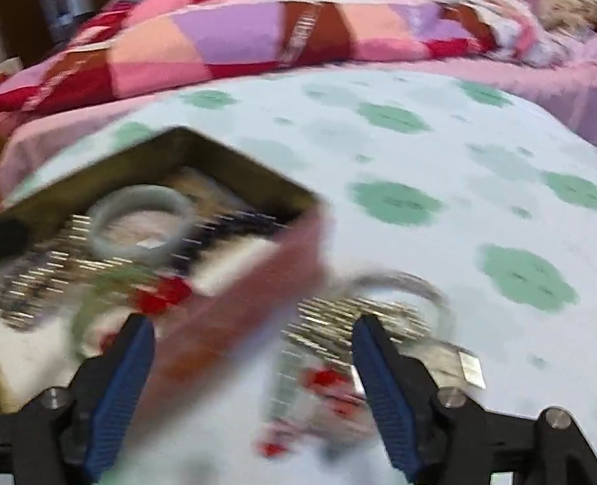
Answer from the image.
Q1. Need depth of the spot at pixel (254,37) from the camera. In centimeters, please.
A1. Approx. 78.2 cm

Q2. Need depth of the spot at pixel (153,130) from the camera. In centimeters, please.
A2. Approx. 34.4 cm

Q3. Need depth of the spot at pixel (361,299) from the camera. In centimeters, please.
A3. Approx. 20.9 cm

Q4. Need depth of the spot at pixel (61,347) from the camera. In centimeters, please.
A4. Approx. 18.1 cm

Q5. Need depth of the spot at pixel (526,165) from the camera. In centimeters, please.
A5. Approx. 29.5 cm

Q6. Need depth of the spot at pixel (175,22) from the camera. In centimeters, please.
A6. Approx. 77.4 cm

